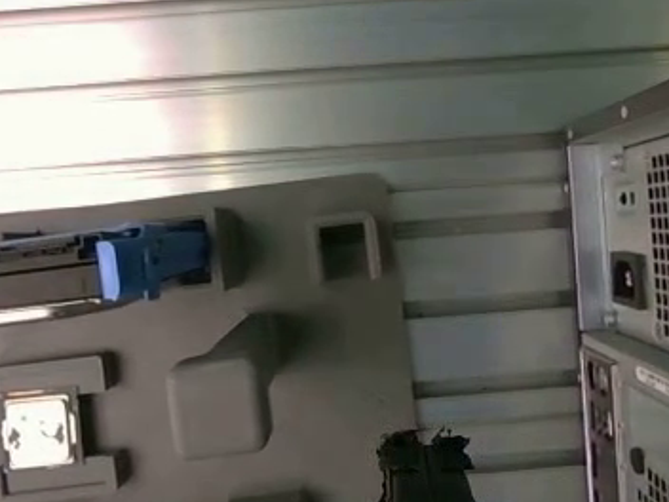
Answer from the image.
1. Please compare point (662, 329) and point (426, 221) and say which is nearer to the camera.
point (662, 329)
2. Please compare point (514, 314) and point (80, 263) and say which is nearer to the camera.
point (80, 263)
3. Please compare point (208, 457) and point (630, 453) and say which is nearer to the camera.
point (208, 457)
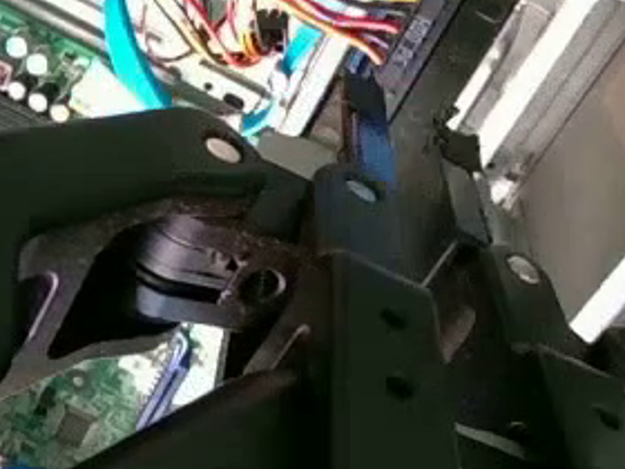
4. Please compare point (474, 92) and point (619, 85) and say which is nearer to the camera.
point (474, 92)
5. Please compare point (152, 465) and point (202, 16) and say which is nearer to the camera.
point (152, 465)
